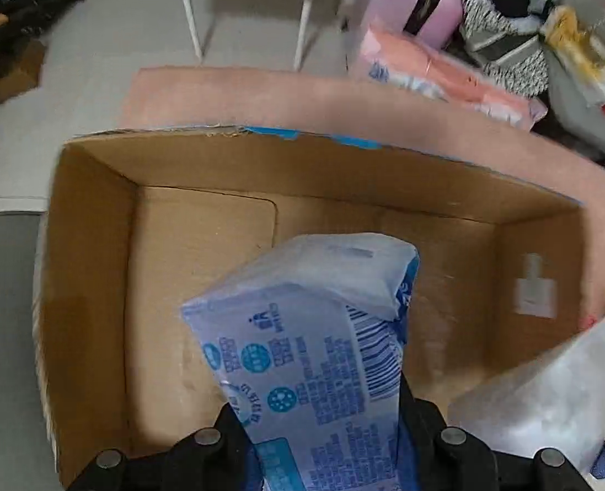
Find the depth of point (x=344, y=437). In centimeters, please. 8.2cm
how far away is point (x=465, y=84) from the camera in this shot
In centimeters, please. 72.5cm
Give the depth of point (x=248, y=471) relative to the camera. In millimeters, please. 70mm
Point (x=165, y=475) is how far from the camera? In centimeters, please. 5.8cm
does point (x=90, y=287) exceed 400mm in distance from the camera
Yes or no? No
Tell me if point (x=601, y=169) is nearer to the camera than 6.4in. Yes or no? No
